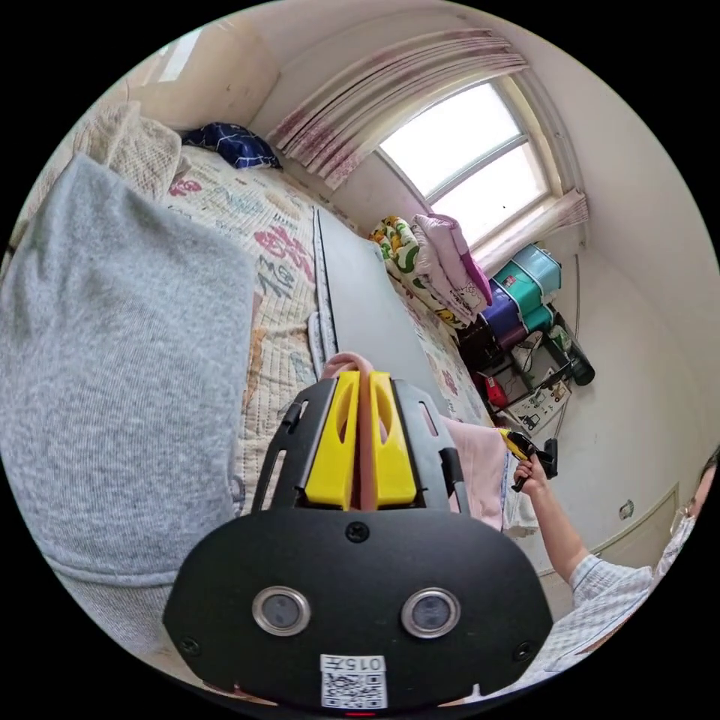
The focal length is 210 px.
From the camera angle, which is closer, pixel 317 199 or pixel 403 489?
pixel 403 489

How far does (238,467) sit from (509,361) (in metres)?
3.28

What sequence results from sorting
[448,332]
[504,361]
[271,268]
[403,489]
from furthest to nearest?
1. [504,361]
2. [448,332]
3. [271,268]
4. [403,489]

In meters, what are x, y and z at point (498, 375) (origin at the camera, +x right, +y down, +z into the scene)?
(1.953, 0.105, 2.658)

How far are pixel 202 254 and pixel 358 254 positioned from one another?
0.97m

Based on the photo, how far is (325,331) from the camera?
461 millimetres

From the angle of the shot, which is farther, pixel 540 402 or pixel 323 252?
pixel 540 402

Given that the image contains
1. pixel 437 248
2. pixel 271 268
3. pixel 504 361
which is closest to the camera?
pixel 271 268

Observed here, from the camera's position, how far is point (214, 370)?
0.445 ft

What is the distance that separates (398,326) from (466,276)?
1060mm

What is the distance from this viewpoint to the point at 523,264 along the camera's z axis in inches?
73.23

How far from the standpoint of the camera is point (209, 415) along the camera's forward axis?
11.6 cm

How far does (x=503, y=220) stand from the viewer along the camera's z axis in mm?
1914

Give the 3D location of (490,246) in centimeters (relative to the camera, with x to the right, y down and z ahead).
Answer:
(157.6, -148.4, 204.4)

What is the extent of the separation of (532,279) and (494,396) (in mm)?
1436

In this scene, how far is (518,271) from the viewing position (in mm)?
1908

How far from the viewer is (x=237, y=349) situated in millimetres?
177

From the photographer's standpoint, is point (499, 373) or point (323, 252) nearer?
point (323, 252)

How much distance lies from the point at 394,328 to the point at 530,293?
2151 mm

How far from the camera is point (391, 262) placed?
1371 mm

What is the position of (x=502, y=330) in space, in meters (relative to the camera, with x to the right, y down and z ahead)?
(1.673, -0.448, 2.175)

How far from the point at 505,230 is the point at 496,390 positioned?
2049mm

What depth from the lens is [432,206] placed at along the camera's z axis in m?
1.84
